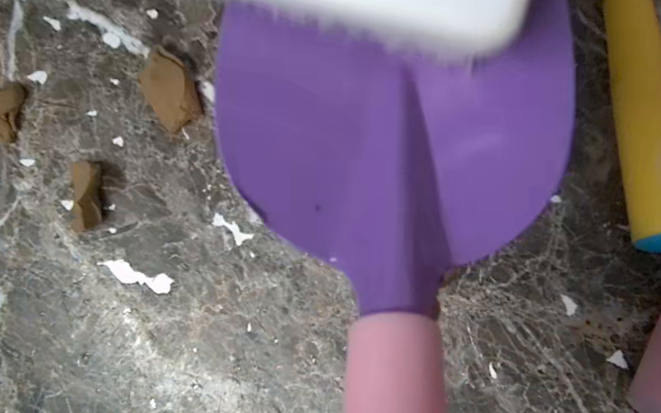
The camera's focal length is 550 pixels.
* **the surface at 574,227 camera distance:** 21.7 cm
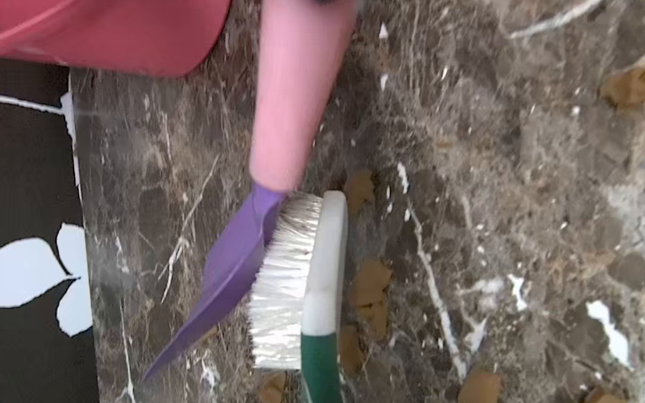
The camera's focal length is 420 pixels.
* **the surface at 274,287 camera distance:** 13.2 cm
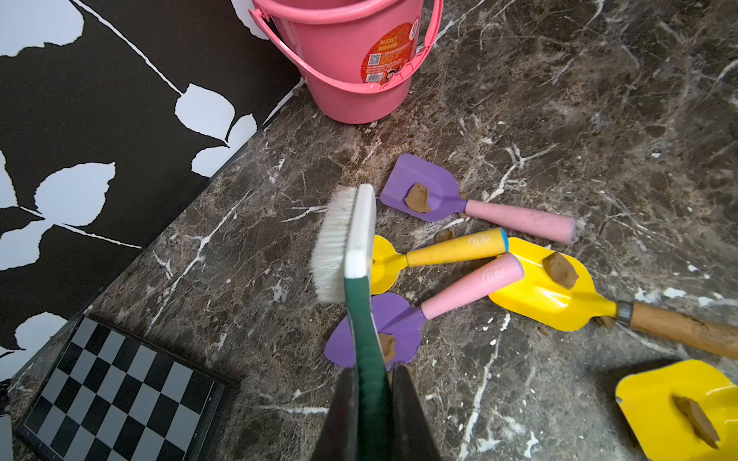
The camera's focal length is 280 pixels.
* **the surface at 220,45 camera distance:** 41.0 cm
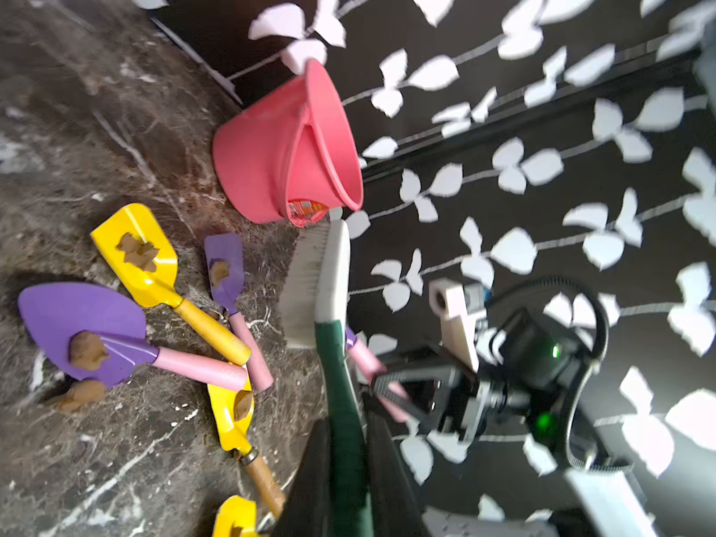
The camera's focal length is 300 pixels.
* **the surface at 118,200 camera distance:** 28.2 cm
